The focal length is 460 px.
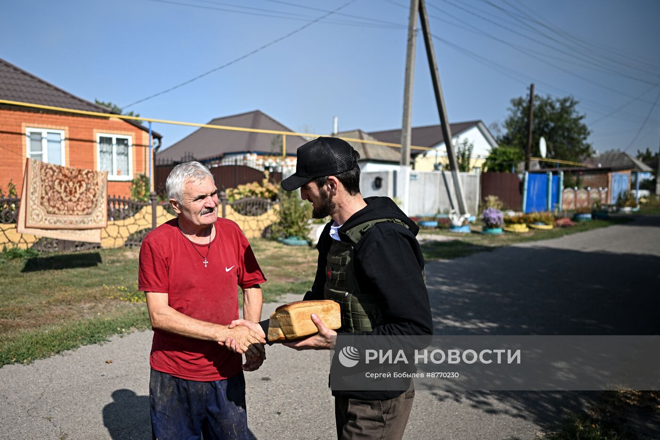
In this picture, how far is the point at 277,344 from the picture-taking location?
18.2ft

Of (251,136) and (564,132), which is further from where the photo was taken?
(564,132)

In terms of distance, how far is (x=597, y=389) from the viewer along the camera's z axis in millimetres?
4105

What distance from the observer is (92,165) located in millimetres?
14930

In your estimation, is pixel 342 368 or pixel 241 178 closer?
pixel 342 368

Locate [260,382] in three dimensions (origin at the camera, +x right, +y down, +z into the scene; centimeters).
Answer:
(-65, 152, 427)

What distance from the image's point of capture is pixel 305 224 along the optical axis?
1298 cm

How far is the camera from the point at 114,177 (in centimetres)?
1541

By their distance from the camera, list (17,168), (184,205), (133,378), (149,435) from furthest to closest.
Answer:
(17,168) > (133,378) > (149,435) > (184,205)

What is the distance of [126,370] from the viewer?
436 cm

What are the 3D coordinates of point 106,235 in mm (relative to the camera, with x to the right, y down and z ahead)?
(-5208, 351, 10617)

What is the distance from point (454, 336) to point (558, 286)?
3807 mm

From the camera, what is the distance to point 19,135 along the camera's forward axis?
523 inches

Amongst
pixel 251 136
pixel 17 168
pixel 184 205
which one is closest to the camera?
pixel 184 205

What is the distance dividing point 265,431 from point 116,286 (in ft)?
16.0

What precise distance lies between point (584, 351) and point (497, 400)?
1.73 meters

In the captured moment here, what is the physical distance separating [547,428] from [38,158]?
15.2 metres

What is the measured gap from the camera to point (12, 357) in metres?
4.43

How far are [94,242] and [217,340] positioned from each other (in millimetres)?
9331

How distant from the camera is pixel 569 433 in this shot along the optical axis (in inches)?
131

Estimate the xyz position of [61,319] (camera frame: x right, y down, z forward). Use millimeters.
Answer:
(-3332, 1229, 5660)

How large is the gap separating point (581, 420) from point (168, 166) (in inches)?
640

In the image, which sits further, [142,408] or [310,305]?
[142,408]
